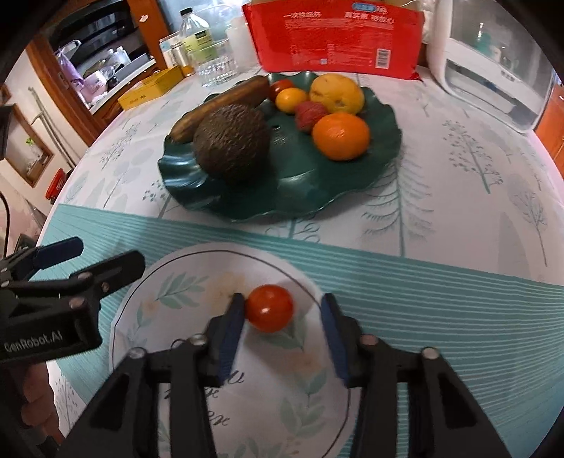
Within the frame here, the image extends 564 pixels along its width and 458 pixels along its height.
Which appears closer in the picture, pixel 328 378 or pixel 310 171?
pixel 328 378

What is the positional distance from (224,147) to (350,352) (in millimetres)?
140

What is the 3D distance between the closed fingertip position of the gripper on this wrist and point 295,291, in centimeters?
1.0

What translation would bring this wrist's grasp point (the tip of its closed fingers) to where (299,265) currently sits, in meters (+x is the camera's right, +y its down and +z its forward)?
(0.010, -0.021, 0.013)

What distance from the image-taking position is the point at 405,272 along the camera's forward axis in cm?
12.8

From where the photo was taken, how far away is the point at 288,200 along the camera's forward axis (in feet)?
0.47

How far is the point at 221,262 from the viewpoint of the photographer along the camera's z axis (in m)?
0.15

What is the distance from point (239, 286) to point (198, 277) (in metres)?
0.03

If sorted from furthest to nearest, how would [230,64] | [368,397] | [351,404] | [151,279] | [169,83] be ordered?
[169,83] > [230,64] > [151,279] > [351,404] > [368,397]

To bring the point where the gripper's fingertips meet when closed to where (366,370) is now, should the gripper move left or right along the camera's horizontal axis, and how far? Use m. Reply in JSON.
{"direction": "right", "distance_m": 0.029}

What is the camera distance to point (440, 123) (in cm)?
19.1

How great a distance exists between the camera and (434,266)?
0.412 ft

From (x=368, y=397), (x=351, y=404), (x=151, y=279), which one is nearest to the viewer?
(x=368, y=397)

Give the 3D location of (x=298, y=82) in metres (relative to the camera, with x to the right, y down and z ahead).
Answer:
(0.020, -0.212, 0.228)

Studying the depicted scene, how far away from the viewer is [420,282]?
0.12 m

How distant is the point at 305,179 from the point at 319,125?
0.05 m

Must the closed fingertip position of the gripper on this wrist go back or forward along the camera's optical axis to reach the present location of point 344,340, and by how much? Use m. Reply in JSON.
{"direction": "back", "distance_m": 0.051}

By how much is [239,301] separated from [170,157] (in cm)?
16.8

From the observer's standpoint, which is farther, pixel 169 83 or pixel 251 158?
pixel 169 83

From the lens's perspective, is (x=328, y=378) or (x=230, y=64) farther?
(x=230, y=64)

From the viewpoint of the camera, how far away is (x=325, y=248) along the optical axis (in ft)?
0.47

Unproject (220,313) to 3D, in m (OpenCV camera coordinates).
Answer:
(-0.042, 0.048, 0.135)

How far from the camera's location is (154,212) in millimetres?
186

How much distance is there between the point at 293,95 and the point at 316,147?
7.1 centimetres

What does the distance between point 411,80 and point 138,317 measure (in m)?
0.51

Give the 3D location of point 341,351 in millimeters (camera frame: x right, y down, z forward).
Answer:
(24, 44, 77)

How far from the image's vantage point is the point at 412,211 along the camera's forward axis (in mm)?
146
